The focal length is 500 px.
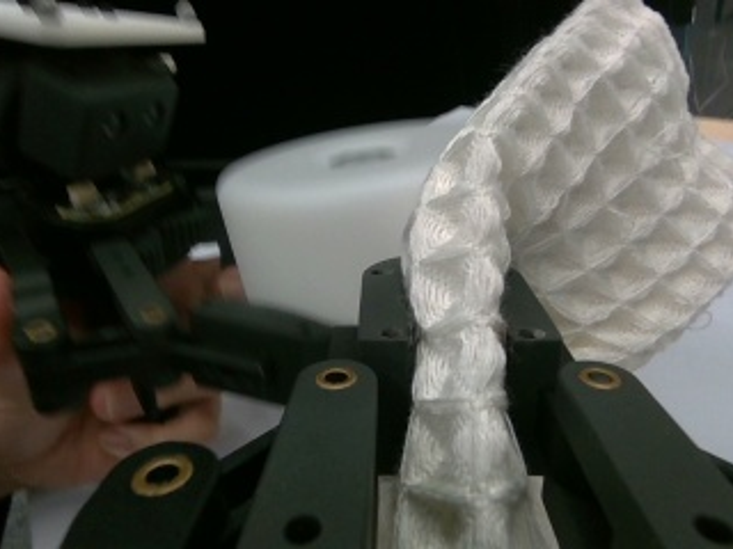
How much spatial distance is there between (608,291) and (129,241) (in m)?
0.16

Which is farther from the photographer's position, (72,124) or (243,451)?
(72,124)

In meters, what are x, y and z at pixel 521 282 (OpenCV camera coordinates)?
(0.030, 0.002, 0.096)

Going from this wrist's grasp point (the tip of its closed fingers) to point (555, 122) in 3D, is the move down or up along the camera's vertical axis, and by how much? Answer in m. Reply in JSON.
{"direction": "up", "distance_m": 0.038}

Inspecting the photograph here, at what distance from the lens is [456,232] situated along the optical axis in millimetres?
85

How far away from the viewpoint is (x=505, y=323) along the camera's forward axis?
8.0 centimetres

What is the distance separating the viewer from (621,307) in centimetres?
13.7

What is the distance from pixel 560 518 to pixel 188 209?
0.601ft

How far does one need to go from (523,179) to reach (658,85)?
0.05 m

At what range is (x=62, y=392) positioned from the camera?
0.507 feet

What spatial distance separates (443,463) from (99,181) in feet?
0.57

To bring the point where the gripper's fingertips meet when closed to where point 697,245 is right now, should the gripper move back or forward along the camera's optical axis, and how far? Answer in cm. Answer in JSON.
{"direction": "forward", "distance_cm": 2.5}

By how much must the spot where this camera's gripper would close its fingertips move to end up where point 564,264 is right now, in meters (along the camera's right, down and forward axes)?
(0.037, -0.009, 0.018)

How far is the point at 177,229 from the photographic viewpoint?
20.5 centimetres

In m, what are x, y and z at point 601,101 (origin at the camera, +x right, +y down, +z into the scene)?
(0.053, -0.039, 0.109)

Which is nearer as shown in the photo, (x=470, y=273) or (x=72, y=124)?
(x=470, y=273)

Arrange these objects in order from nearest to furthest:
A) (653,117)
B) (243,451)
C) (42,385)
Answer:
(243,451)
(653,117)
(42,385)

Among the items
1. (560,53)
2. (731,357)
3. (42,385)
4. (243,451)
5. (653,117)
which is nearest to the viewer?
(243,451)

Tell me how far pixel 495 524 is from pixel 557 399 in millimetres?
19

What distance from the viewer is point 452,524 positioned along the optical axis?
6.7cm

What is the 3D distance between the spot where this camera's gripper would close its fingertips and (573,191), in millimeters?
43

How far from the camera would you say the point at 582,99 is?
0.335 ft

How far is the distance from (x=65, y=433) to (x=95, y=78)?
151 mm

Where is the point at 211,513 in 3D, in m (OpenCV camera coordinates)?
(-0.017, 0.026, 0.056)

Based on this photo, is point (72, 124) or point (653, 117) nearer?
point (653, 117)

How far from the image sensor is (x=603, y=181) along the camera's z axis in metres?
0.12

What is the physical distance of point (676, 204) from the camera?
13.4 cm
